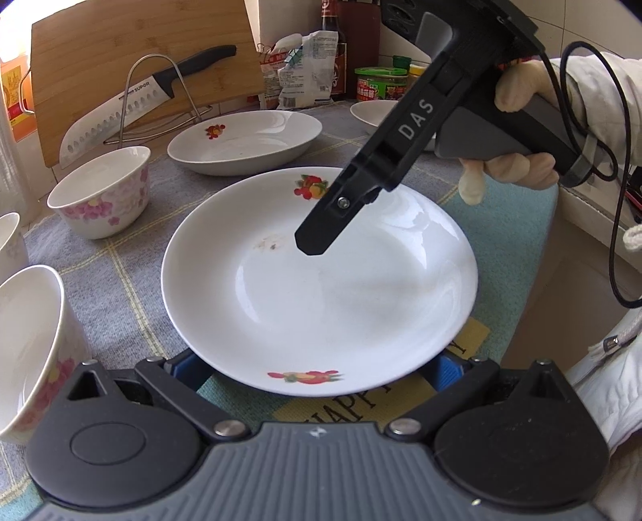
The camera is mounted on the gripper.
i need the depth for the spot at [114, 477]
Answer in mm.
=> approx. 37 mm
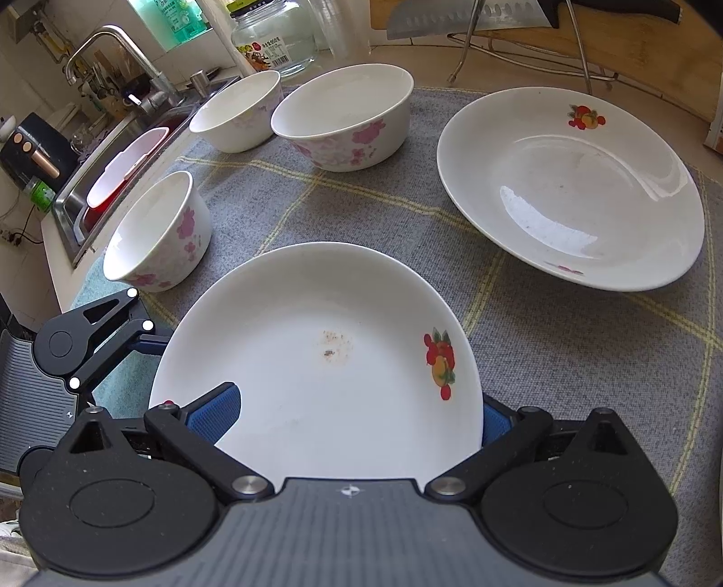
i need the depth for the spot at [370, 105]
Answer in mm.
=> approx. 251 mm
